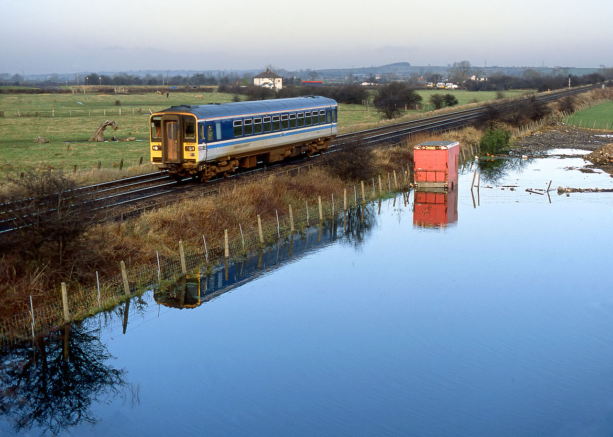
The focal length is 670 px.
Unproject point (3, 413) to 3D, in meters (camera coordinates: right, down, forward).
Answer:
(-5.97, 3.83, 13.16)

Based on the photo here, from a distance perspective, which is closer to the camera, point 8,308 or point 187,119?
point 8,308

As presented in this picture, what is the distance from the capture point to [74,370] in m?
15.1

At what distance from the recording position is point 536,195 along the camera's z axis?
118 feet

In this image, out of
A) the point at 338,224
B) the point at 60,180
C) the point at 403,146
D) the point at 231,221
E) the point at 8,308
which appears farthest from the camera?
the point at 403,146

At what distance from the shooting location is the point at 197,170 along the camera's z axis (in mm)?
29083

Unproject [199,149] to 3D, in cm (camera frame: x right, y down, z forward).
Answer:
(-453, -292, 2817)

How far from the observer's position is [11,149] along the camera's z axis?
49776 mm

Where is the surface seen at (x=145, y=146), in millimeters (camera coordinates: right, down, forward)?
(-12542, -5589, 51898)

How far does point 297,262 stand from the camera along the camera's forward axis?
23.2 metres

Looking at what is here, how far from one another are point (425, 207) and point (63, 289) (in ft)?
68.1

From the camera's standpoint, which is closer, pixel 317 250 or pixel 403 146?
pixel 317 250

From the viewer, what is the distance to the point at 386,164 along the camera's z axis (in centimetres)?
3953

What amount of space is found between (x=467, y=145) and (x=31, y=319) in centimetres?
4159

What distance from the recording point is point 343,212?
30942 millimetres

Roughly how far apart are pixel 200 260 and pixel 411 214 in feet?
43.0

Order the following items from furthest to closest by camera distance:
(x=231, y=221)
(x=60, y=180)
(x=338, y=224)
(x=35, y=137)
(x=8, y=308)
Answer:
1. (x=35, y=137)
2. (x=338, y=224)
3. (x=231, y=221)
4. (x=60, y=180)
5. (x=8, y=308)

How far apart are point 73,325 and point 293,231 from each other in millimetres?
11484

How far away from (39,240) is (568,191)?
94.2ft

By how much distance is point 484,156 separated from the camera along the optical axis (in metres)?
51.6

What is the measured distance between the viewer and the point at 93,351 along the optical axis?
15753mm

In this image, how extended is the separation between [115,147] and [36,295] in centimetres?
3658

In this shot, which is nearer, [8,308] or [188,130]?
[8,308]
